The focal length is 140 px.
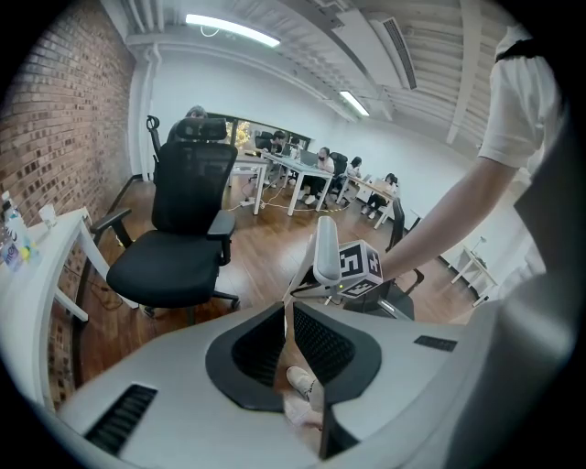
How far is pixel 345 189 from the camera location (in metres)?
3.23

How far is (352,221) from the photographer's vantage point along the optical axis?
2.73 m

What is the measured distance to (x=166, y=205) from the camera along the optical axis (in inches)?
25.79

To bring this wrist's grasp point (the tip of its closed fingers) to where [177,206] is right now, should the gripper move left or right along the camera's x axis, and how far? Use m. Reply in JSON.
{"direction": "left", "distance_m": 0.664}

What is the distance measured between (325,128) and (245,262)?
192.56 inches

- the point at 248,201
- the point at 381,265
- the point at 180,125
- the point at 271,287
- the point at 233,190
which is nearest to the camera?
the point at 381,265

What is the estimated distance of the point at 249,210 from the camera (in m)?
2.00

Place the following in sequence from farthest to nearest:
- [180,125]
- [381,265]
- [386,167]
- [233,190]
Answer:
[386,167]
[233,190]
[180,125]
[381,265]

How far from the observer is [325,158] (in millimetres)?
2164

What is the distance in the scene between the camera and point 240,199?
7.312 ft

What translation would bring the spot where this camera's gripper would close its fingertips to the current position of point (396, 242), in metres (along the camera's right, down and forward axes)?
(0.356, -0.015, 0.283)

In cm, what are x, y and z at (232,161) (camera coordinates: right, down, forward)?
(-34.7, -42.7, 76.5)

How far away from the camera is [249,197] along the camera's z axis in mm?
2360

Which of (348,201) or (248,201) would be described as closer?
(248,201)

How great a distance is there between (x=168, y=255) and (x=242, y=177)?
3.09 metres

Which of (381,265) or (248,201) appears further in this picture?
(248,201)

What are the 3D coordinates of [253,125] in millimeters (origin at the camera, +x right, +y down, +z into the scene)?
(-878, -2616, 2896)

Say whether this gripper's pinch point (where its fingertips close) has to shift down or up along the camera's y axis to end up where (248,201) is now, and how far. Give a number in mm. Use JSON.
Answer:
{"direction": "up", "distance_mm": 513}

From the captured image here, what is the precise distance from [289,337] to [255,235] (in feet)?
3.60

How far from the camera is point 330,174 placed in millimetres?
2158

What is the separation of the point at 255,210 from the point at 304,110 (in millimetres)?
3507

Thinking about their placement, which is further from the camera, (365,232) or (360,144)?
(360,144)

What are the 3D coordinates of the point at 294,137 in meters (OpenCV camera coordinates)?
(0.178, -2.823, 3.720)

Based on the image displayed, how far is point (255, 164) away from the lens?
4.762ft

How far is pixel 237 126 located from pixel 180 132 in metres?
2.83

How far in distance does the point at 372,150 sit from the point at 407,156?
41.64 inches

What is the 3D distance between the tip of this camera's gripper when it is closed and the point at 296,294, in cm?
20.9
